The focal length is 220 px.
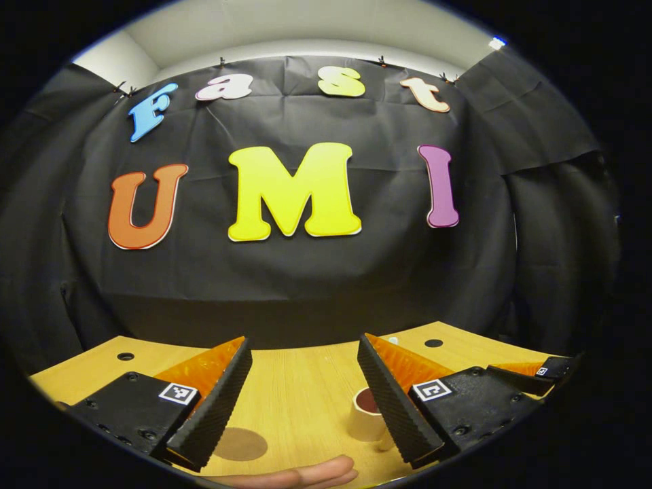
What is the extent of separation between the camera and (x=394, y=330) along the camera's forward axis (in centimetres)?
57.6

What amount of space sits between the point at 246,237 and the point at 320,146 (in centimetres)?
35.2

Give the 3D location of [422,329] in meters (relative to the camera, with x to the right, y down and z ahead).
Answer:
(0.302, 0.290, 0.577)

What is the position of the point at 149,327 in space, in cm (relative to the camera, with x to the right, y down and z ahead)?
(-48.3, 26.0, 41.0)

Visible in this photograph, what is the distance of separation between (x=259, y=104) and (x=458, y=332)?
100.6cm

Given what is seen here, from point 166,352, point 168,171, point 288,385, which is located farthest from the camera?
point 168,171

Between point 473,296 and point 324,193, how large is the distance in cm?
62.6

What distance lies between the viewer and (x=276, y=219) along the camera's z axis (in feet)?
1.706

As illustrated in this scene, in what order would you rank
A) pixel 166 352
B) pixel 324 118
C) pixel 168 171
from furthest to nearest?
pixel 324 118, pixel 168 171, pixel 166 352

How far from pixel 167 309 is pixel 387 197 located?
0.691 metres

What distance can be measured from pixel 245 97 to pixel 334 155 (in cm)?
40.7

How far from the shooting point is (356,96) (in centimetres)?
61.6

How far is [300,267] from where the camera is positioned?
521mm

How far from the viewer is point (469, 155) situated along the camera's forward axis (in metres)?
0.609

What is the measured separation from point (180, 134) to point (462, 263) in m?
1.019

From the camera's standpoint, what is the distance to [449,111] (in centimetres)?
60.3

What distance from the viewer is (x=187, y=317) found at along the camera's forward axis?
0.445 meters

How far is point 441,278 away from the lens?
0.607 m

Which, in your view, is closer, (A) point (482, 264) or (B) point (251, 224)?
(B) point (251, 224)

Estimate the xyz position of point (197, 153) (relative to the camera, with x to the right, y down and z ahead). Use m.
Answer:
(-0.359, -0.301, 0.494)

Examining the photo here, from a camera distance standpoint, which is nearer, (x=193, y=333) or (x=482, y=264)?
(x=193, y=333)

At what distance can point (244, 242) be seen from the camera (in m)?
0.500

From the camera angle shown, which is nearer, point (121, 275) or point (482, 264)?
point (121, 275)
